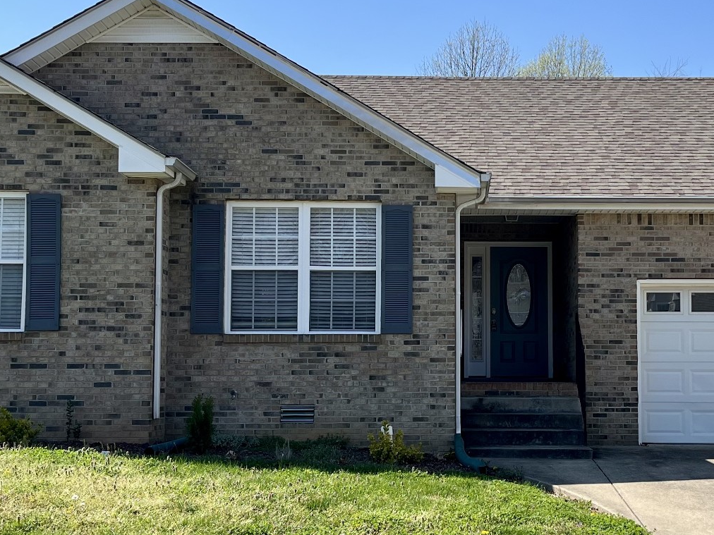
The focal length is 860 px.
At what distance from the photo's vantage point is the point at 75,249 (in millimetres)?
10336

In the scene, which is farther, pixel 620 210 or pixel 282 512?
pixel 620 210

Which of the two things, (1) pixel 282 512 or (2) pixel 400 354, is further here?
(2) pixel 400 354

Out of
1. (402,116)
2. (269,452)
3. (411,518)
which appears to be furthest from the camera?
(402,116)

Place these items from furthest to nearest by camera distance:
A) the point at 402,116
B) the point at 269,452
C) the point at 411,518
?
the point at 402,116 → the point at 269,452 → the point at 411,518

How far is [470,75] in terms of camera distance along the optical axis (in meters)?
27.9

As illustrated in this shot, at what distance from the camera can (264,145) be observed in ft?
36.1

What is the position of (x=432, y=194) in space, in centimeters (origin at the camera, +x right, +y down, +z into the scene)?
(93, -90, 1063)

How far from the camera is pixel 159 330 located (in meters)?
10.3

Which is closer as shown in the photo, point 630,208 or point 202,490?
point 202,490

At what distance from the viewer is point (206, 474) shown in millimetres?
8103

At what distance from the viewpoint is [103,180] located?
1039cm

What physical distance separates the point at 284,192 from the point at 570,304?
14.6 ft

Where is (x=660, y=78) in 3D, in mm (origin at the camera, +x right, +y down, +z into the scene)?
(5571, -3487, 15429)

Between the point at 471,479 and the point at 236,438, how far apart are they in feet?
10.5

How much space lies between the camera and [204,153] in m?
11.1

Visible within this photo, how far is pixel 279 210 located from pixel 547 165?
4.07 metres

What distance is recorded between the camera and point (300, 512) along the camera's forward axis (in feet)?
21.9

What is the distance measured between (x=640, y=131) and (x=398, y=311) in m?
5.74

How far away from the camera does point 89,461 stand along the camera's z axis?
27.6 ft

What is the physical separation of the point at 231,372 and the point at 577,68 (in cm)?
2000

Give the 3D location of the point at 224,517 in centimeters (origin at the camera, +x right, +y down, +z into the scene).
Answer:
(-96, 184, 647)

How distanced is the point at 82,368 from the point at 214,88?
3766 millimetres
